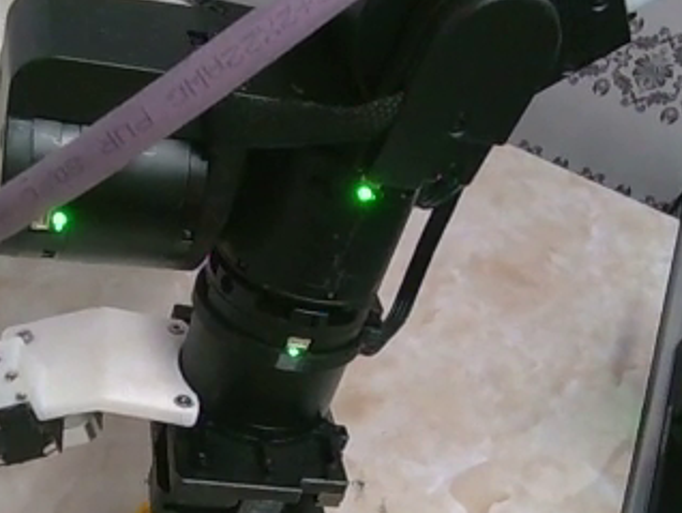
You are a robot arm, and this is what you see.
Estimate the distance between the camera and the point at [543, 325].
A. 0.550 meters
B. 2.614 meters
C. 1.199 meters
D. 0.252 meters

A

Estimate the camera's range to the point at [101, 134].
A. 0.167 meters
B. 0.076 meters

A

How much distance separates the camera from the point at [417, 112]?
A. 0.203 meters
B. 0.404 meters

A

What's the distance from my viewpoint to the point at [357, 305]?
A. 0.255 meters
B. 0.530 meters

A

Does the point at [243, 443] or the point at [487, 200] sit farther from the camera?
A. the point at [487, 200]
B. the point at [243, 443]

A

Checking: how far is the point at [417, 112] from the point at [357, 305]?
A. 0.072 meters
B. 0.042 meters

A

